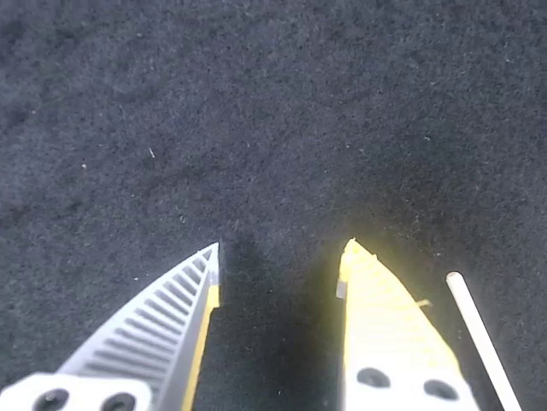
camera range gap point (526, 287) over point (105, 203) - 1 inch
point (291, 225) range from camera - 5 inches
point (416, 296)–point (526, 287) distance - 2 inches
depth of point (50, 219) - 5 inches
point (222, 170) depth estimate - 5 inches
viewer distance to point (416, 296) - 6 inches
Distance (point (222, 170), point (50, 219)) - 2 inches
